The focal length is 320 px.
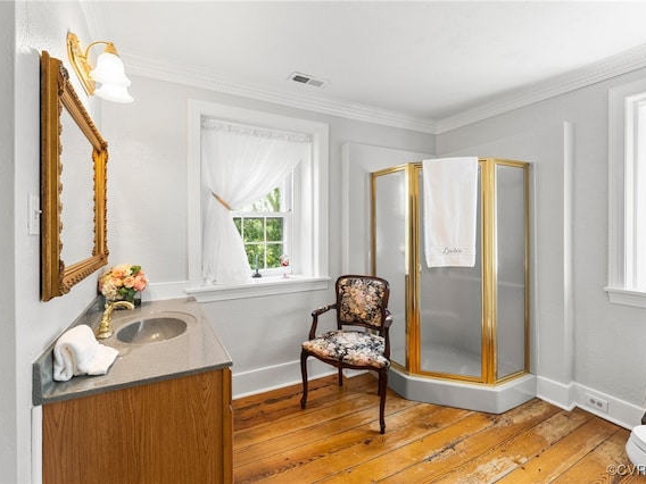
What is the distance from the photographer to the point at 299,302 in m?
2.66

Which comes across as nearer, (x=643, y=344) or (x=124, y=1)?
(x=124, y=1)

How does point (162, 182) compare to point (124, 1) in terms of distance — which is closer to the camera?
point (124, 1)

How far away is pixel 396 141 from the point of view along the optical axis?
3.13 m

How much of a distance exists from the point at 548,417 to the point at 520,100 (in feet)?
7.85

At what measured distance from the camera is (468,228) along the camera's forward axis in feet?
7.75

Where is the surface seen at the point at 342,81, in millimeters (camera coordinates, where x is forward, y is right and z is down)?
(2400, 146, -1209)

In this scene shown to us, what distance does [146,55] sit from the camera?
202cm

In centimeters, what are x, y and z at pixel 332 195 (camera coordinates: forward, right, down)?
(280, 8, -40)

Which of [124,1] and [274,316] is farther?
[274,316]

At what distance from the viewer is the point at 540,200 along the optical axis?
8.19 ft

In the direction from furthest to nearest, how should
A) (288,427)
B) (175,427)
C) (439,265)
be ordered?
(439,265) > (288,427) > (175,427)

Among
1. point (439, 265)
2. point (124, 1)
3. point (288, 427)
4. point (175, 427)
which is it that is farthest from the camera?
point (439, 265)

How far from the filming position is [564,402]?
2.34m

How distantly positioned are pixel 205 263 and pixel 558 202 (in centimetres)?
267

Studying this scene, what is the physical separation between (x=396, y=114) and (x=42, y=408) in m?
3.13

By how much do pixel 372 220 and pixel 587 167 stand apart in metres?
1.57

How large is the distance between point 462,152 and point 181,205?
8.36 feet

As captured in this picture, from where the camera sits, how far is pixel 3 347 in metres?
0.74

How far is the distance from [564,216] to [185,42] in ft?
9.19

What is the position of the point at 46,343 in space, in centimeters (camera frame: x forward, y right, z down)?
(98, -88, 32)

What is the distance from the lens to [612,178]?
2.15 metres

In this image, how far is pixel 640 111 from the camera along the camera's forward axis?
212cm
